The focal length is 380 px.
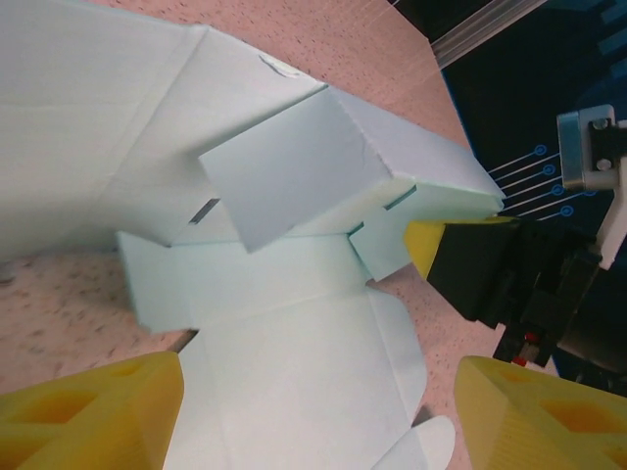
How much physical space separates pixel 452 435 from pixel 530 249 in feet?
0.57

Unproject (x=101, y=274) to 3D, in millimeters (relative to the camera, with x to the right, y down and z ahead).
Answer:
(-84, 16, 149)

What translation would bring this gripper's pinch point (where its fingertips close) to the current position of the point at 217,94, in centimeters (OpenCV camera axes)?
(-2.7, -7.2, 1.0)

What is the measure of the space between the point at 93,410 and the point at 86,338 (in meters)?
0.09

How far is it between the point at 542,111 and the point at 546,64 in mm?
77

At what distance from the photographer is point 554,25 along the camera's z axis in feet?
2.03

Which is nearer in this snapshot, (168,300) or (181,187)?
(181,187)

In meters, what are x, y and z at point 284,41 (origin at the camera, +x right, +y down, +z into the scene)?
(-0.024, -0.162, 0.318)

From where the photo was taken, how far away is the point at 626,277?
0.18 meters

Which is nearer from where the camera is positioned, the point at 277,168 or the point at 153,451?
the point at 153,451

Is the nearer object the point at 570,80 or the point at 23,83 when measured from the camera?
the point at 23,83

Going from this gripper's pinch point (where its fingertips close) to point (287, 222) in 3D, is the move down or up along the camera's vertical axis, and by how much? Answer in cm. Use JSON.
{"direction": "up", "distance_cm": 3.7}

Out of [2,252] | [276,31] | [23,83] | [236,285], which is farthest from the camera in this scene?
[276,31]

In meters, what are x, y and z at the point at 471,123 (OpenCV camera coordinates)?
(0.296, -0.207, 0.709)

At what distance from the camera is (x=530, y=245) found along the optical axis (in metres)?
0.20

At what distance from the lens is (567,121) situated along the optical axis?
18.7 cm

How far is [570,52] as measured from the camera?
0.60m

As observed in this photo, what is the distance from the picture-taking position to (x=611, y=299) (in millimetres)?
179

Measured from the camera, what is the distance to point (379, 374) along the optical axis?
0.833ft

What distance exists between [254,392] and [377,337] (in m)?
0.11

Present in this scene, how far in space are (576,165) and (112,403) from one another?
0.21 meters

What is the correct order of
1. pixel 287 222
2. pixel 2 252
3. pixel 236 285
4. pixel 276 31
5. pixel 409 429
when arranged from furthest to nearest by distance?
pixel 276 31, pixel 409 429, pixel 236 285, pixel 2 252, pixel 287 222

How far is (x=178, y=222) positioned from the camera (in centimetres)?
15.9

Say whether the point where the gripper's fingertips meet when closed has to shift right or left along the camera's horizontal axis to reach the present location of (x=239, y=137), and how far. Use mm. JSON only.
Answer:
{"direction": "left", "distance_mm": 24}

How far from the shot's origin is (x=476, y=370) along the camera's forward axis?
0.08 metres

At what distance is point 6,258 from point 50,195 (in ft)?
0.12

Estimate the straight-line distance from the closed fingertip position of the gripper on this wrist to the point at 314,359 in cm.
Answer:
12.9
